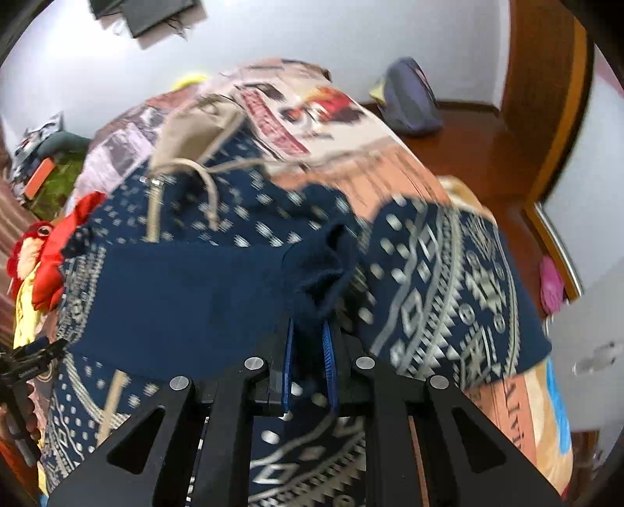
real distance the hoodie @ (449, 281) to the spot at (327, 406) (centimeters)	11.6
distance to the grey bag @ (413, 98) minus distance to the spot at (151, 216) (centimeters)	75.2
the hoodie @ (449, 281) or the wooden floor @ (488, 137) farther away	wooden floor
further back: the spot at (441, 334) or the spot at (130, 210)	spot at (130, 210)
nearer to lens (the spot at (479, 281) / the spot at (283, 385))	spot at (283, 385)
closest to lens, the spot at (185, 259) or the spot at (327, 406)	spot at (327, 406)
the grey bag @ (413, 98) to the wooden floor @ (488, 137) dist (centimeters)	60.2
